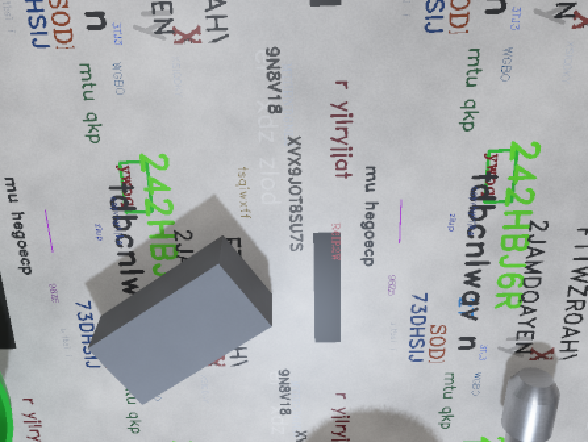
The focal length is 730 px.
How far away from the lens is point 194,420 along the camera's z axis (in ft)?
1.277

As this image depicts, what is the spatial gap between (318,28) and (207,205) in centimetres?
9.5

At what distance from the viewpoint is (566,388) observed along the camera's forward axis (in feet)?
1.259

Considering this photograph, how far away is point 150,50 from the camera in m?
0.305

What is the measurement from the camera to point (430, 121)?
0.321 meters

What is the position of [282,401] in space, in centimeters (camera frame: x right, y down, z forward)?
(-0.6, 9.5, 38.5)

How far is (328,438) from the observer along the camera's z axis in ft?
1.298

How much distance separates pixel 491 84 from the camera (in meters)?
0.315

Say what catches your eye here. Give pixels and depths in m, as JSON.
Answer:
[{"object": "block", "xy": [183, 321], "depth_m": 0.329}, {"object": "plug", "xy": [529, 411], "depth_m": 0.360}]

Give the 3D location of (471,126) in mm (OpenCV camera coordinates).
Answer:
(78, -41, 322)

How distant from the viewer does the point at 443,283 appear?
356 mm

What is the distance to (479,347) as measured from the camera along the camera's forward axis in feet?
1.221
